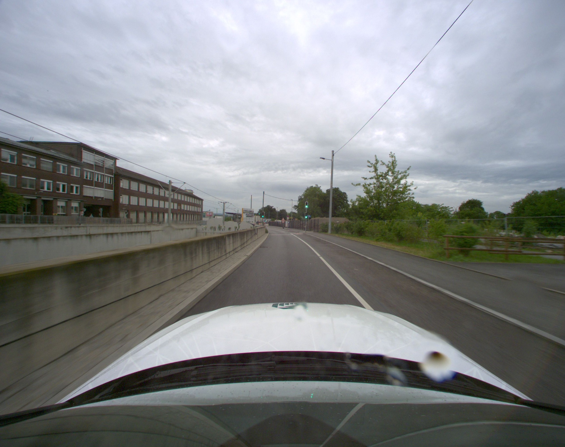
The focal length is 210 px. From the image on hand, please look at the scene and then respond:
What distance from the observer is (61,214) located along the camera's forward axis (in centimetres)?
4318

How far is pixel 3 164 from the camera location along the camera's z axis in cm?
3401

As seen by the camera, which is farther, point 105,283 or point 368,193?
point 368,193

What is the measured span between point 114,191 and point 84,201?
902cm

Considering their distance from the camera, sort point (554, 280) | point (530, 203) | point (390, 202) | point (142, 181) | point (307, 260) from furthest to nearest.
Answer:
point (530, 203) → point (142, 181) → point (390, 202) → point (307, 260) → point (554, 280)

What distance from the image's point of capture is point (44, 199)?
1573 inches

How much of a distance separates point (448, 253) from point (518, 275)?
3202 millimetres

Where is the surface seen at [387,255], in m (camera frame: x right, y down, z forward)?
(4.45, 1.46, 9.34)

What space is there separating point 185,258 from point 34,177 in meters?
55.2

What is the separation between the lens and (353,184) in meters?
35.7

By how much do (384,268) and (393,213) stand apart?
2731 cm

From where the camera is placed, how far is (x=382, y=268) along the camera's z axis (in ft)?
22.6

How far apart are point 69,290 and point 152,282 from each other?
150cm

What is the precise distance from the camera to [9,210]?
3266 centimetres

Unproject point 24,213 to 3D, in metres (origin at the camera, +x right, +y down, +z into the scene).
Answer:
(-47.54, -1.63, 38.41)

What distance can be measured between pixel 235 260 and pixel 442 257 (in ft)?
27.9

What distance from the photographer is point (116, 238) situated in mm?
14768

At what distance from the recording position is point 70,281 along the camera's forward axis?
230 centimetres

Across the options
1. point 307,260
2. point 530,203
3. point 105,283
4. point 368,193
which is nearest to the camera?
point 105,283

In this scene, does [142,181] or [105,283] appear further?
[142,181]

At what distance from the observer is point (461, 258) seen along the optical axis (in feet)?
26.6

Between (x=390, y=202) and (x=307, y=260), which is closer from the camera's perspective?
(x=307, y=260)

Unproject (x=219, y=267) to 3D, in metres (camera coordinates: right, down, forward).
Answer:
(-2.08, 1.39, 6.54)
